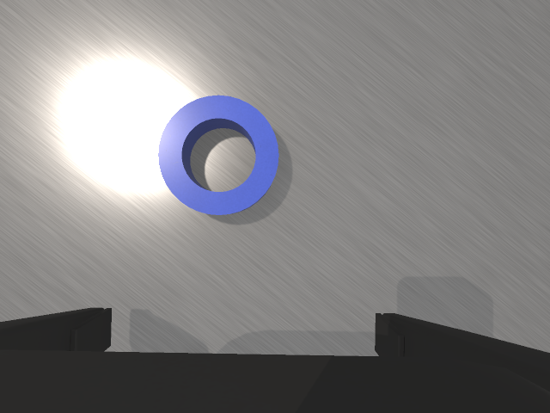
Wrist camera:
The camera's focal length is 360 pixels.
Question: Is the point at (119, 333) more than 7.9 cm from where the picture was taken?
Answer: Yes

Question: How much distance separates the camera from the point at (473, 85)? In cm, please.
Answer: About 18.0 cm

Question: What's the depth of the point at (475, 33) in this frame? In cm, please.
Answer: About 18.1 cm

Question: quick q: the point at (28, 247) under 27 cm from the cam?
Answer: Yes

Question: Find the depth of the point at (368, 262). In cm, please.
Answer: About 17.7 cm

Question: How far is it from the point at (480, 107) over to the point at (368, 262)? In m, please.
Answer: About 0.096 m

